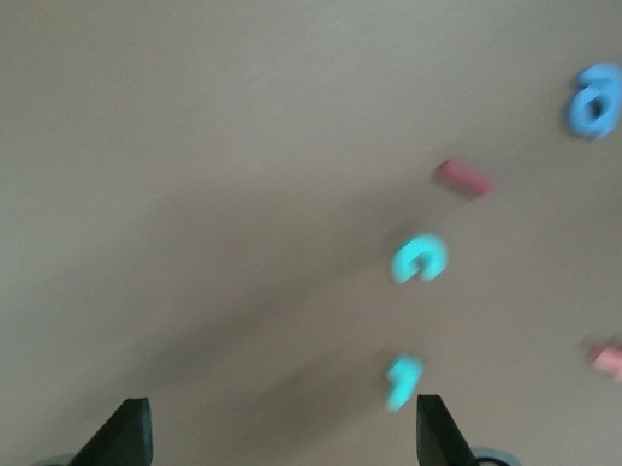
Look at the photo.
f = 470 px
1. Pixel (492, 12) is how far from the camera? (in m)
About 0.231 meters
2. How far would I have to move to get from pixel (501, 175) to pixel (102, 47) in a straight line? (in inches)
About 8.3 inches
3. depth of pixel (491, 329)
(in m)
About 0.267 meters
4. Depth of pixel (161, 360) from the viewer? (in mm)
About 258 millimeters
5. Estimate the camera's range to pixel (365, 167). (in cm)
About 24.3 centimeters
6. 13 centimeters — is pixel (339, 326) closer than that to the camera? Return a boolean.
False
